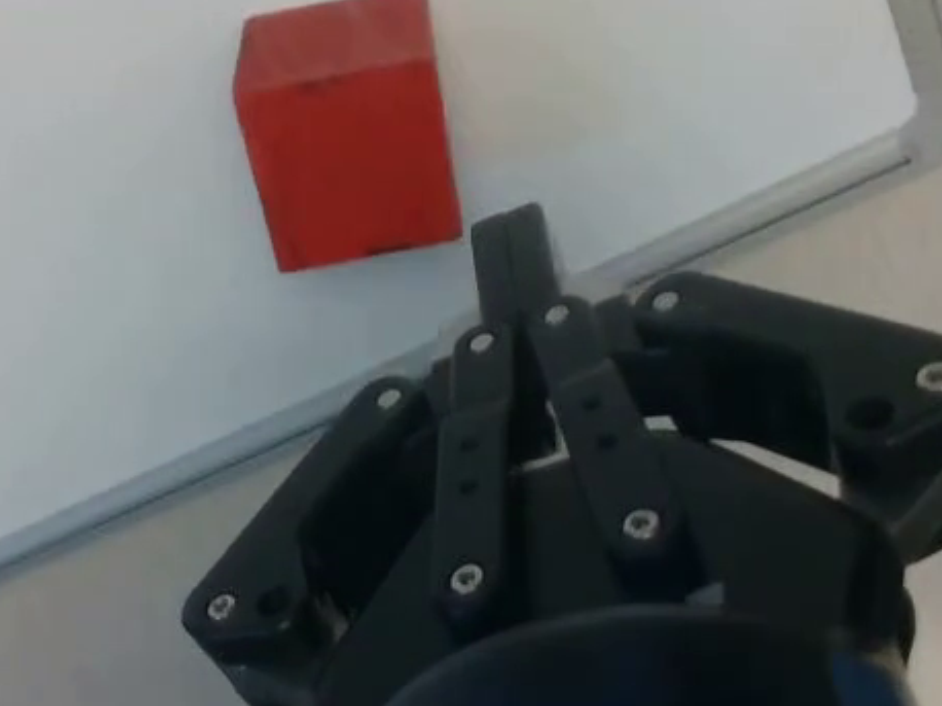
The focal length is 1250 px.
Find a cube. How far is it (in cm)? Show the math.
Position in the image: (346, 124)
Opposite edges: (322, 5), (370, 255)
Apparent span = sqrt((370 - 322)^2 + (255 - 5)^2) = 255 px
Actual span: about 6.6 cm
Distance = focal length * actual span / apparent span = 1250 * 6.6 / 255 = 32.4 cm
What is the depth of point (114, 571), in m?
0.463
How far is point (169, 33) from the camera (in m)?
0.334
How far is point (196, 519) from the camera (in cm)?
44.7
